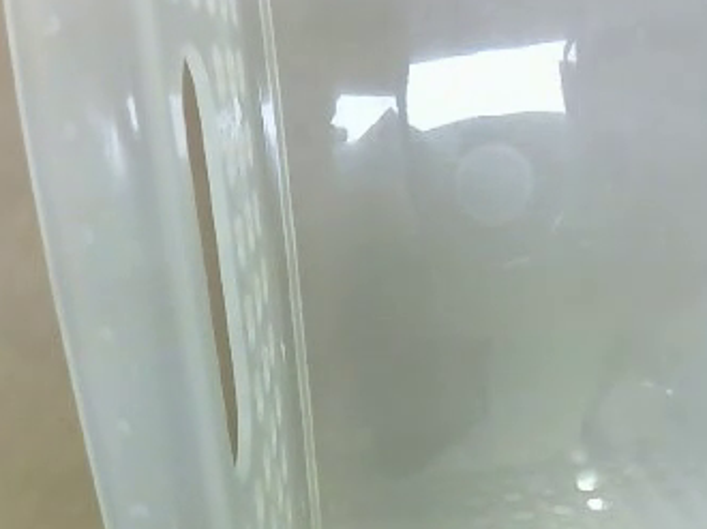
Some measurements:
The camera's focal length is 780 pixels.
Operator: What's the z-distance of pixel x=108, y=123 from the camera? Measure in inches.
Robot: Approx. 2.6 in
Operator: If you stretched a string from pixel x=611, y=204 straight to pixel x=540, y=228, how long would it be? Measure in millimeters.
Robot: Approx. 17 mm
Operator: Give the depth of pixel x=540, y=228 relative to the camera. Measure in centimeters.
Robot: Approx. 16.5 cm
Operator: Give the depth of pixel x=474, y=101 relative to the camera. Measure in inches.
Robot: Approx. 6.2 in
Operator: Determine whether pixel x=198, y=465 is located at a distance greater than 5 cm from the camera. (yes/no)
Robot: Yes
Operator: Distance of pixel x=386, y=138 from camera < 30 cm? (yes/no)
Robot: Yes
